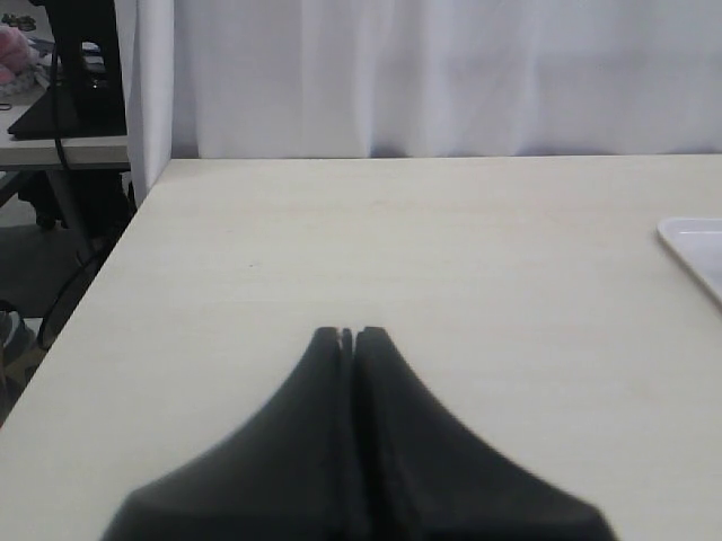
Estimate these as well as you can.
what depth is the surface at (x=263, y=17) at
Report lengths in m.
0.59 m
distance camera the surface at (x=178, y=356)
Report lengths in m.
0.40 m
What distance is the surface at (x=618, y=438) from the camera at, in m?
0.34 m
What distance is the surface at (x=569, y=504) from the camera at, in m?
0.06 m
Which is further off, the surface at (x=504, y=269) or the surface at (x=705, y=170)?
the surface at (x=705, y=170)
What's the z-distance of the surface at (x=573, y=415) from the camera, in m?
0.35 m
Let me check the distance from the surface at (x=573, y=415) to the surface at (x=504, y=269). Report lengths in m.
0.16 m
